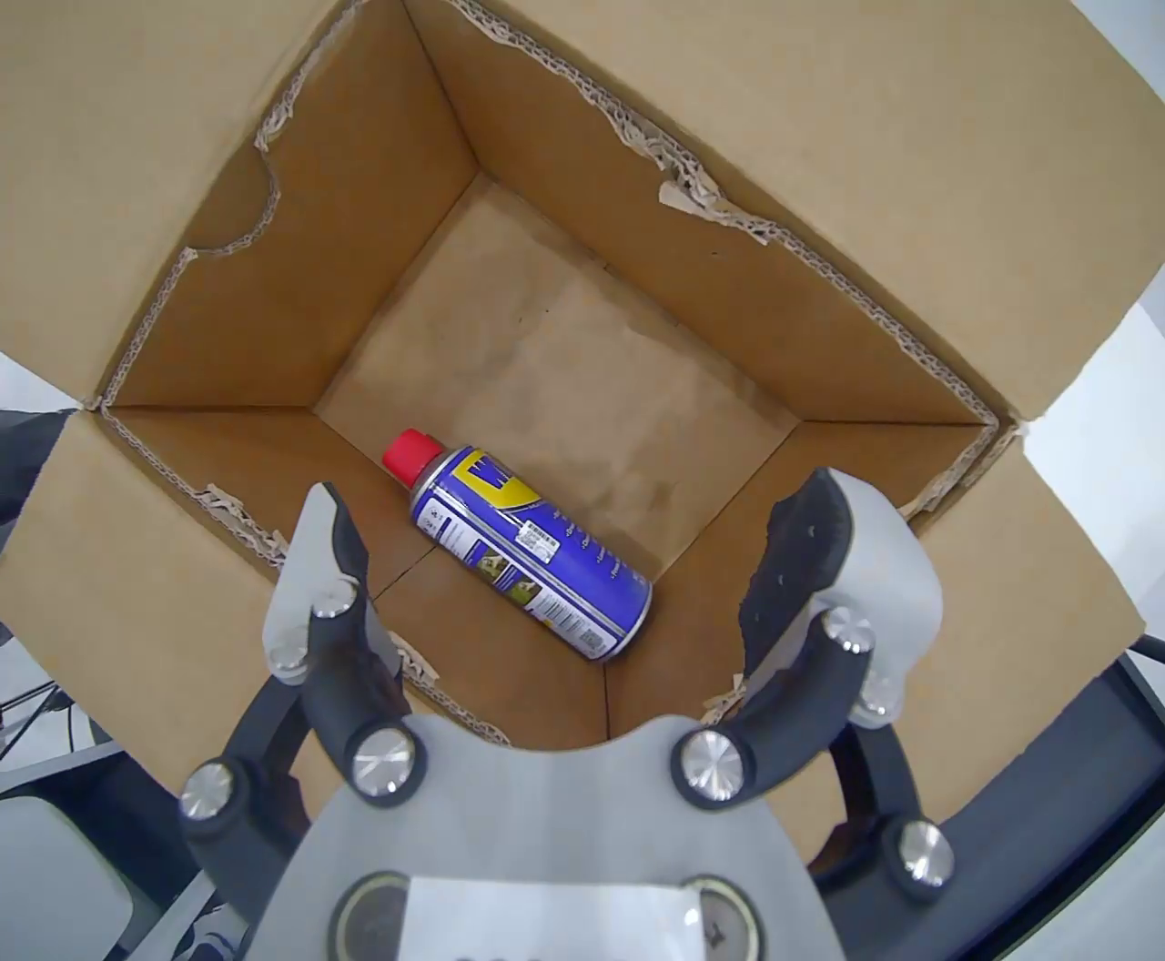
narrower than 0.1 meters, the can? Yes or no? Yes.
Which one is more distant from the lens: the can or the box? Looks like the can.
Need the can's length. Somewhere around 0.196 meters.
